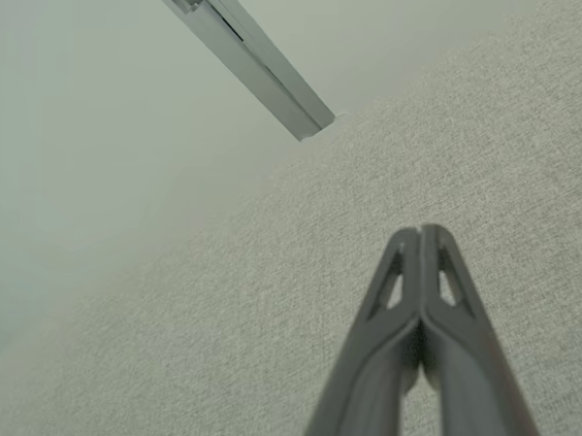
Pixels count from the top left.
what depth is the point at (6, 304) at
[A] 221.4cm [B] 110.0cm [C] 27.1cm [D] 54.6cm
[B]

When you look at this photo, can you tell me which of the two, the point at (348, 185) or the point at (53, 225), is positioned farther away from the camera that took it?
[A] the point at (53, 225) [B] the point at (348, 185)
[A]

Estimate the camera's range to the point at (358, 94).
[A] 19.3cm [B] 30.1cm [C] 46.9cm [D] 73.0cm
[D]

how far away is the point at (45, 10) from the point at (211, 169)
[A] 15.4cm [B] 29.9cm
[B]

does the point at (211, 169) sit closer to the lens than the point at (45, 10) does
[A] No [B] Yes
[A]

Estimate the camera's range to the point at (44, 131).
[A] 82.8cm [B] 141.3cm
[A]

